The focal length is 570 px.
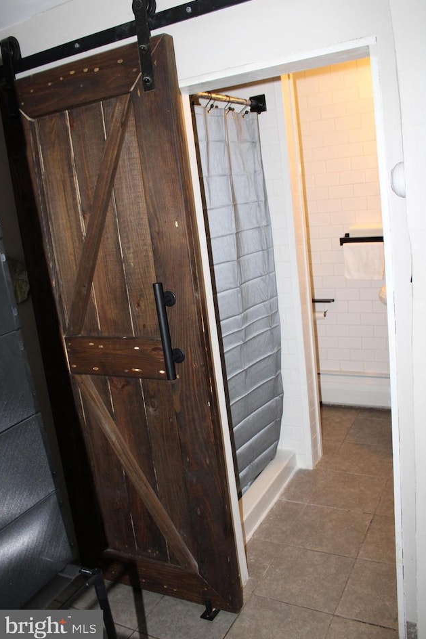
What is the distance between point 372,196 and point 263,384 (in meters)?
1.66

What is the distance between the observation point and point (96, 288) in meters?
2.31

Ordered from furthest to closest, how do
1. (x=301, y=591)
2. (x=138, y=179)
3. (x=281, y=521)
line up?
(x=281, y=521), (x=301, y=591), (x=138, y=179)

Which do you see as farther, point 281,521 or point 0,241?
point 281,521

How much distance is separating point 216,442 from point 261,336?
102 centimetres

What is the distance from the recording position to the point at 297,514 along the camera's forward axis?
304cm

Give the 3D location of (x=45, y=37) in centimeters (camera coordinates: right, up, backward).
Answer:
(-64, 108, -221)

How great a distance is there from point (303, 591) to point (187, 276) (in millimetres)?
1467

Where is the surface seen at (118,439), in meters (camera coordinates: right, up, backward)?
(-0.40, -0.51, -2.45)

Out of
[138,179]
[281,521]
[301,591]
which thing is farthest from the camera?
[281,521]

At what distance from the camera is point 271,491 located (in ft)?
10.4

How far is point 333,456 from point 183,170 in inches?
88.4

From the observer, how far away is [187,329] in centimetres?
214

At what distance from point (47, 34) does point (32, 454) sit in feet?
5.16

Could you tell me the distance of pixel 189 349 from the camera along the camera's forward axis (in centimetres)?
217

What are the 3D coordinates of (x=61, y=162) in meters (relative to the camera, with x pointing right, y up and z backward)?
(-0.59, 0.61, -2.25)

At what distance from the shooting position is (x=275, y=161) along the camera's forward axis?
320cm

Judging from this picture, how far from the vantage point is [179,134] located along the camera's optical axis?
2012 mm

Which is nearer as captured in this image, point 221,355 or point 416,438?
point 416,438

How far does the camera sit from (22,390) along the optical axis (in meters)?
1.71

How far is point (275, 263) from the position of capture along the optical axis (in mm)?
3345

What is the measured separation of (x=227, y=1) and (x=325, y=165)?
2332mm
